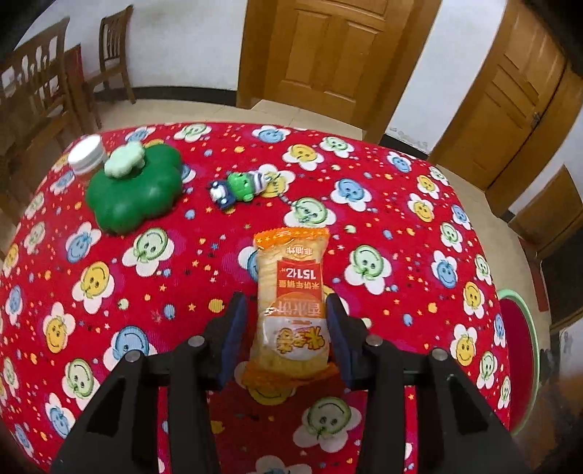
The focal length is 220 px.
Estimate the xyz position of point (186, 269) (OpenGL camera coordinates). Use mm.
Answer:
(-67, -18, -134)

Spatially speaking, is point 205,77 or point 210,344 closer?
point 210,344

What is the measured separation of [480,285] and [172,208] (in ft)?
0.97

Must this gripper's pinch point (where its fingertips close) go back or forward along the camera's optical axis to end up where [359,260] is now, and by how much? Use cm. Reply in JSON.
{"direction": "forward", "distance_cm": 2.7}

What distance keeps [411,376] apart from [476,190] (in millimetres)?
2138

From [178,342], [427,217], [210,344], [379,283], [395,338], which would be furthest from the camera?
[427,217]

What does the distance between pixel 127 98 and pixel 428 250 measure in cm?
224.7

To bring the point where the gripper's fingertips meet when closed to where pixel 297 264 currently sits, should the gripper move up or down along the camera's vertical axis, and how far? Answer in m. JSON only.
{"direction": "up", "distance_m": 0.022}

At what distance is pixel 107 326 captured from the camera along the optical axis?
0.334 ft

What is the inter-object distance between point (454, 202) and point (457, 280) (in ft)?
0.41

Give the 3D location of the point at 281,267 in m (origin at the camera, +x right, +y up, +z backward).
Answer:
(-0.004, -0.014, -0.119)

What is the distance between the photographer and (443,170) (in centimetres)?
138.6

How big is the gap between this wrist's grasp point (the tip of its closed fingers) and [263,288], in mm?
24

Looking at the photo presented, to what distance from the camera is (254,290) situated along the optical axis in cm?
13.4

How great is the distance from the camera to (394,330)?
5.25 inches

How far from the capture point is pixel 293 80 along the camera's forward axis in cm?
123.6

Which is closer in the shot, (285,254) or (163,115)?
(285,254)

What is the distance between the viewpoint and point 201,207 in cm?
16.0

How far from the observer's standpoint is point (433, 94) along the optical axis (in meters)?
0.87

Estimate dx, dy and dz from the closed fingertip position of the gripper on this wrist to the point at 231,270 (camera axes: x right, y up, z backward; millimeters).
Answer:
(-36, 16, -8)

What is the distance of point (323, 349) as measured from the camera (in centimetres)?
10.0

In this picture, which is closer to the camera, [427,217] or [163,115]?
[427,217]

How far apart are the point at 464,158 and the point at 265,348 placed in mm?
1966

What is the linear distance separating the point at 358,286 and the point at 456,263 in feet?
0.40

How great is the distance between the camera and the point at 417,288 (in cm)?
15.4

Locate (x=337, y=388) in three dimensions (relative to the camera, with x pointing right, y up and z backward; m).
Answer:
(0.028, -0.085, -0.108)

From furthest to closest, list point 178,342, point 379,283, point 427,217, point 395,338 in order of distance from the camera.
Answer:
point 427,217, point 379,283, point 395,338, point 178,342
